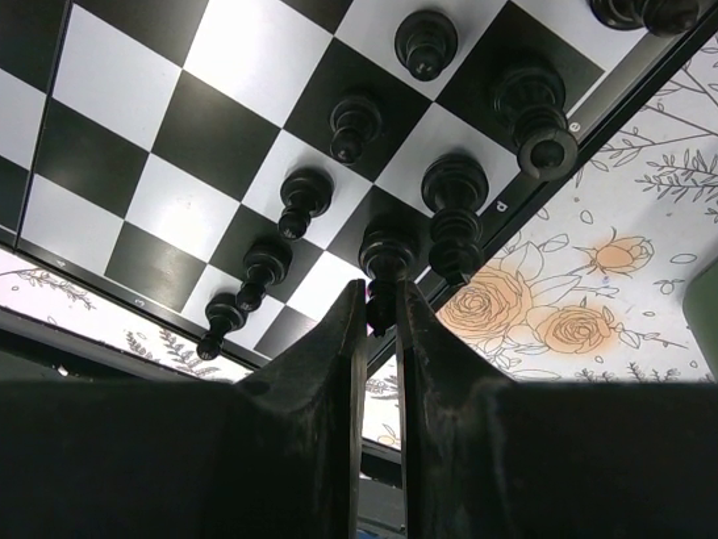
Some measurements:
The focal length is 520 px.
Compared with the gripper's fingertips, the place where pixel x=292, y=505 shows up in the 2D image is lower.
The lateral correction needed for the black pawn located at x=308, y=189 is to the left.
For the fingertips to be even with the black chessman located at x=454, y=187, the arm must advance 2.1 centimetres.
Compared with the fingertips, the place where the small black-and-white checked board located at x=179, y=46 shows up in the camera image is higher.
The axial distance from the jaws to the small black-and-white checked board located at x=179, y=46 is 4.6 centimetres.
